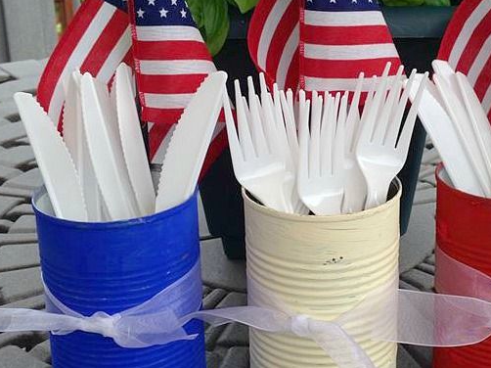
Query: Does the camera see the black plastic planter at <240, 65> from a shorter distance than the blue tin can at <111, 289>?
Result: nope
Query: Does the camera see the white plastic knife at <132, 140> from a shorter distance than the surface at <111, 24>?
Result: yep
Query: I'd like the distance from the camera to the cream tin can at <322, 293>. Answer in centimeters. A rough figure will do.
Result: 64
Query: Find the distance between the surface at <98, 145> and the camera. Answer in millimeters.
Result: 635
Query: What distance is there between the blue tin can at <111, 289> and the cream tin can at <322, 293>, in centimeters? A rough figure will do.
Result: 10
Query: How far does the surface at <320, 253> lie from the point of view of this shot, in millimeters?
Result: 631
